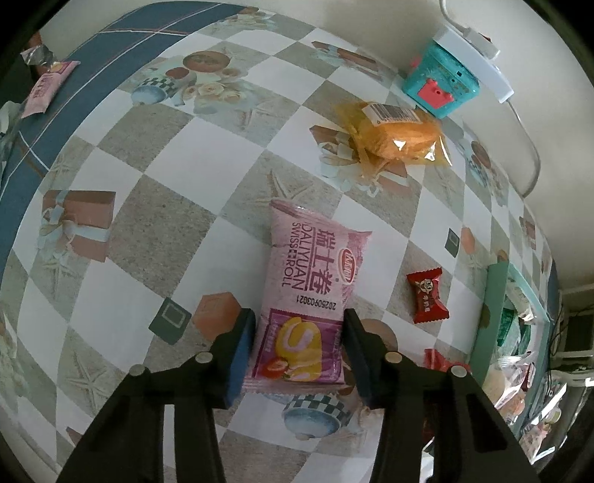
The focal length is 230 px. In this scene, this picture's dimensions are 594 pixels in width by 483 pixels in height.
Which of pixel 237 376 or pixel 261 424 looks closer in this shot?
pixel 237 376

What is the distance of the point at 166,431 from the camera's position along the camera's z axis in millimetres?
94

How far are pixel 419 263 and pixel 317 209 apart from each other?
0.10m

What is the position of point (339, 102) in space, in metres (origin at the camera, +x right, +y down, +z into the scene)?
(0.041, -0.135, 0.191)

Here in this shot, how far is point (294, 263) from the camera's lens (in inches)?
4.32

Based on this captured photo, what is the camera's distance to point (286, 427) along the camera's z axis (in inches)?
4.56

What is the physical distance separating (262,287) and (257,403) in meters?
0.08

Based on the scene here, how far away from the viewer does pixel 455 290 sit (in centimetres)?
17.7

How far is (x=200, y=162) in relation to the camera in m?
0.14

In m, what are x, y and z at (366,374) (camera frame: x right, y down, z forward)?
(0.026, 0.048, 0.071)

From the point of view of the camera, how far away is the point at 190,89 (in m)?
0.15

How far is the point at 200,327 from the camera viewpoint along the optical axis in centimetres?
12.0

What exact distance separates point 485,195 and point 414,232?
177 millimetres

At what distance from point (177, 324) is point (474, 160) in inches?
15.48

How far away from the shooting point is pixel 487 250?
0.677 ft

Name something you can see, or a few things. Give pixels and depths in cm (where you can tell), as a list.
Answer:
- green tray (491, 317)
- tablecloth (147, 238): 12.3 cm
- Swiss roll pack (307, 294): 10.5 cm
- orange snack bag (398, 135): 14.9 cm
- small red candy (427, 295): 14.9 cm

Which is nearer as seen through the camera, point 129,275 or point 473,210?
point 129,275

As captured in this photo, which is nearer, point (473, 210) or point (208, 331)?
point (208, 331)
